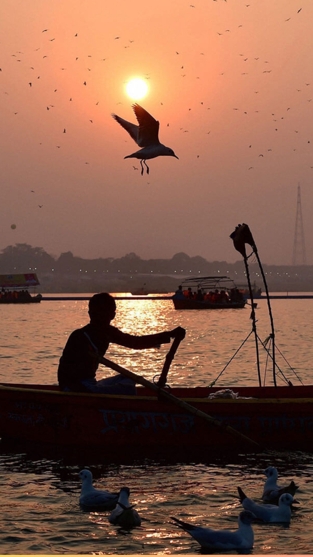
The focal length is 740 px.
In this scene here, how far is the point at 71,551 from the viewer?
757 centimetres

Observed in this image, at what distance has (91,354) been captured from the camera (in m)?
10.8

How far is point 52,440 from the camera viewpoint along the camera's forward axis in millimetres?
11852

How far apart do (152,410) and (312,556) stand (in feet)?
18.7

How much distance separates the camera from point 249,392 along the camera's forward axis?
1384 centimetres

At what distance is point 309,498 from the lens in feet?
31.3

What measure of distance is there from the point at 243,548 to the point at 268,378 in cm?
1898

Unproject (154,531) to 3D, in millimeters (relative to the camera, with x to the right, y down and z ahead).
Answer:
(-21, 2779, 8133)

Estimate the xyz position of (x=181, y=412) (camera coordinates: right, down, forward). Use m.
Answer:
(0.39, 2.08, 11.49)

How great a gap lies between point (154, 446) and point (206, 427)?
87 centimetres

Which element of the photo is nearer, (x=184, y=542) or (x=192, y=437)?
(x=184, y=542)

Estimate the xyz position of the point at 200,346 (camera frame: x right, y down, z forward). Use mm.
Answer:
(2449, 3832, 41594)

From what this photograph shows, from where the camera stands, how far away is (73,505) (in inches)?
358

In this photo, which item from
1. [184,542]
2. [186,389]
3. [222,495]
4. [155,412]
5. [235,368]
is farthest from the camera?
[235,368]

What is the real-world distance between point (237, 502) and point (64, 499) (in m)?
2.18

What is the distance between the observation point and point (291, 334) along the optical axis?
5634cm

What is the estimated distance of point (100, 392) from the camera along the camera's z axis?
11570mm

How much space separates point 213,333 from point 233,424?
43.3 meters

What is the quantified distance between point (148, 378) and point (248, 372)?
414 cm

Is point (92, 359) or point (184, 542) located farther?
point (92, 359)

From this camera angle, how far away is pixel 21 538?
313 inches

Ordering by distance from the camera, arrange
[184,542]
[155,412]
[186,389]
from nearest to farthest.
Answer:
[184,542]
[155,412]
[186,389]

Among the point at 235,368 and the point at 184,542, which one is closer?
the point at 184,542
